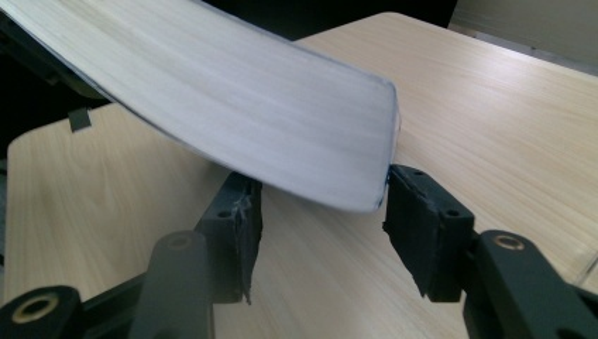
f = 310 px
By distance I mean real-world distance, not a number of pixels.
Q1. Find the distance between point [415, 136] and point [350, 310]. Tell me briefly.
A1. It's about 7.3 in.

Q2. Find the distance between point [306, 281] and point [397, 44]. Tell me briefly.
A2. It's about 15.2 in.

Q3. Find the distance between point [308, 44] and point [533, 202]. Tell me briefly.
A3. It's about 14.2 in.

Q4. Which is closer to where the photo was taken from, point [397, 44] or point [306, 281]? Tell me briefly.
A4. Point [306, 281] is the nearer one.

